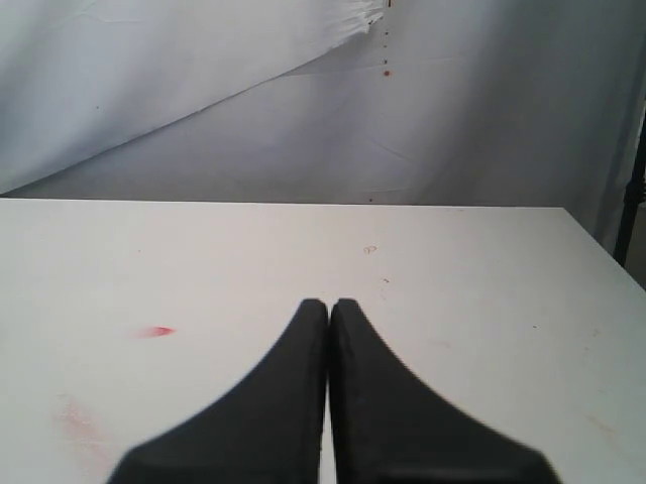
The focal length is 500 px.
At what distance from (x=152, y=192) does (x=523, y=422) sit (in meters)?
0.824

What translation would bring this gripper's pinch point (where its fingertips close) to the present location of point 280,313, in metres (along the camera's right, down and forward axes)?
(-0.042, 0.054, 0.358)

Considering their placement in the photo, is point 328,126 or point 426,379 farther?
point 328,126

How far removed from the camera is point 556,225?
2.138 ft

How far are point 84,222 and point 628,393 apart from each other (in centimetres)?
61.8

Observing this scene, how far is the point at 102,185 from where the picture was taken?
0.993 meters

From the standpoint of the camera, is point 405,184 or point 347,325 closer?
point 347,325

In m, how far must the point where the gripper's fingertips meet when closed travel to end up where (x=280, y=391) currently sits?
0.047

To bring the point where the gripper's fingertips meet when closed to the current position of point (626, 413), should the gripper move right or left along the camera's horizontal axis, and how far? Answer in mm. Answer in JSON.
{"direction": "right", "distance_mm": 223}

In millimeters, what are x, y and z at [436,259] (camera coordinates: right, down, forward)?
(131, 43, 571)

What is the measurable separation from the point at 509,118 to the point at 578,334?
569 mm

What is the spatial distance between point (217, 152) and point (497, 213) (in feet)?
1.750

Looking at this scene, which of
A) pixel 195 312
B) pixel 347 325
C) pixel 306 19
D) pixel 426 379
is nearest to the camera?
pixel 347 325

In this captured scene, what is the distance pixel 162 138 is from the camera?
947 millimetres

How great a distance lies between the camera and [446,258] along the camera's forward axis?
573 millimetres

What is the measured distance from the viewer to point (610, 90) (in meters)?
0.900

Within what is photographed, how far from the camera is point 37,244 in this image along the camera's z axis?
1.951 ft

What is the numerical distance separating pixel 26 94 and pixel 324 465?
882mm

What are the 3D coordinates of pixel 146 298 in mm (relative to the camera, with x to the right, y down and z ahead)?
(-175, 77, 499)

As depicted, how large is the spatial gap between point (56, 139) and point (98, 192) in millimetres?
123

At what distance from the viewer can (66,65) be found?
88.6 cm

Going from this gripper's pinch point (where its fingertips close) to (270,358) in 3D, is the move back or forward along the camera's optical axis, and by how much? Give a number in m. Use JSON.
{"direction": "back", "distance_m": 0.033}

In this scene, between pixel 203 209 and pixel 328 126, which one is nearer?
pixel 203 209

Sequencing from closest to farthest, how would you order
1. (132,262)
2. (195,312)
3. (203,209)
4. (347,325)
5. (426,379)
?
(347,325) < (426,379) < (195,312) < (132,262) < (203,209)

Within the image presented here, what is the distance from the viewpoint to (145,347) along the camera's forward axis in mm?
435

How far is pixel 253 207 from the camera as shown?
2.294 feet

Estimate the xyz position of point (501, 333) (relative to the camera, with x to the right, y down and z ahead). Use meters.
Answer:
(0.162, 0.101, 0.453)
